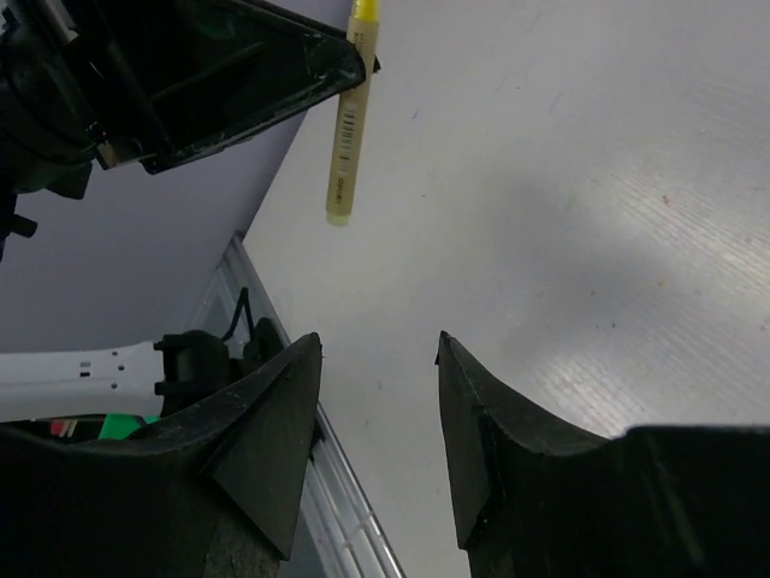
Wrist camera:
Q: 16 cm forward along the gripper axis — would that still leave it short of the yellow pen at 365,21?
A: No.
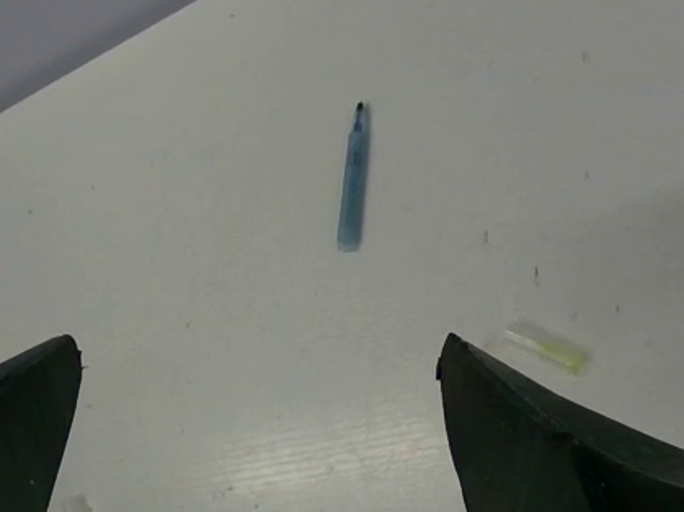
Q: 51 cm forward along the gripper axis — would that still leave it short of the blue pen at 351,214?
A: No.
